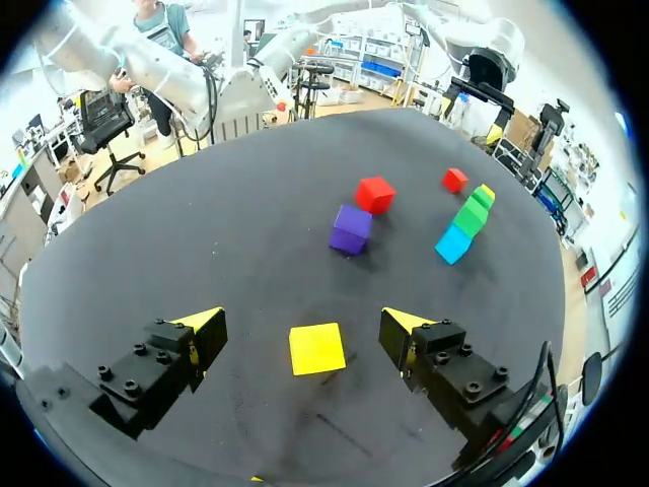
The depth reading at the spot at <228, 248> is 187 mm.
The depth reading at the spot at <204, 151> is 286 mm.
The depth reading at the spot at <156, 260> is 166 mm.
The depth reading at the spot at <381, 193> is 212 mm.
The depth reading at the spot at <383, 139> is 372 mm.
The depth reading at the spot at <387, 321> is 95 mm.
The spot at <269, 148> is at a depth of 300 mm.
